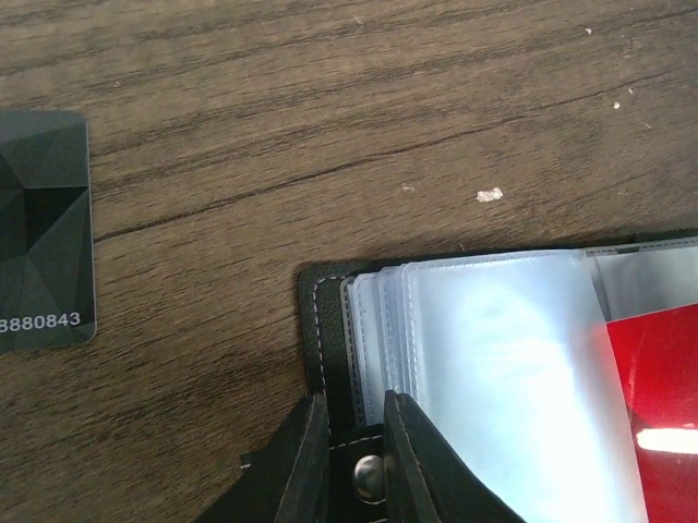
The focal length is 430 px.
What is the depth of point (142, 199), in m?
0.100
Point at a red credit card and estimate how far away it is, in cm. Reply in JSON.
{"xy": [656, 345], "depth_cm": 10.5}
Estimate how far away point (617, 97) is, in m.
0.142
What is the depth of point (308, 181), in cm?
11.1
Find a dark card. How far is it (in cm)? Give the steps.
Pixel: (47, 275)
Edges: (47, 112), (47, 347)
Size in pixels = 347 - 112 = 235 px
Actual size ≈ 5.3 cm
Depth = focal length × actual size / size in pixels = 430 × 5.3 / 235 = 9.7 cm
